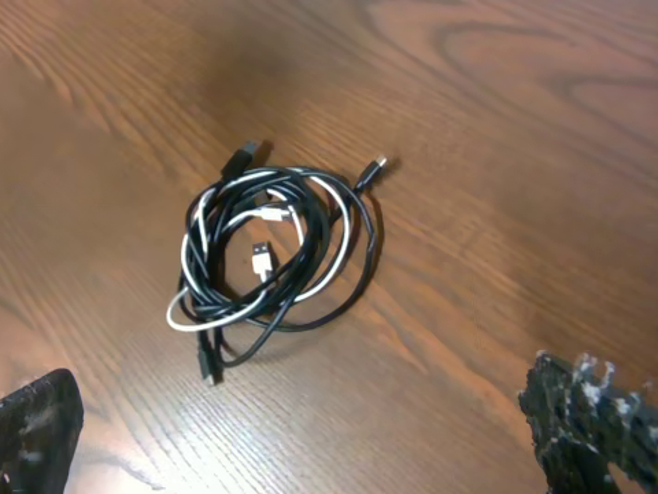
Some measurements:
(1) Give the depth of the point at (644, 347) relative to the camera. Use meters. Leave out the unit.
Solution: 0.294
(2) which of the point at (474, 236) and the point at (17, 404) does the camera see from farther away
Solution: point at (474, 236)
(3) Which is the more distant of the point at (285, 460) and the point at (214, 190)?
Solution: point at (214, 190)
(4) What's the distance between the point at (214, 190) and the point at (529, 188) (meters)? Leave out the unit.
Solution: 0.242
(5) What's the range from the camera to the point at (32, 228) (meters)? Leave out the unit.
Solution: 0.413
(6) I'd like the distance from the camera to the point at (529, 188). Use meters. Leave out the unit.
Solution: 0.340
